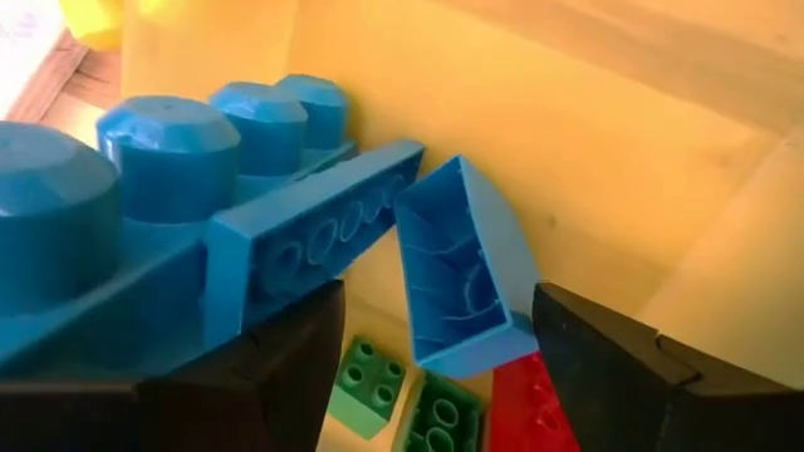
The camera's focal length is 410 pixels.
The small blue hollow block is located 1.2 in from the end effector's fingertips.
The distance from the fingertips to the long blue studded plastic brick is 2.7 in.
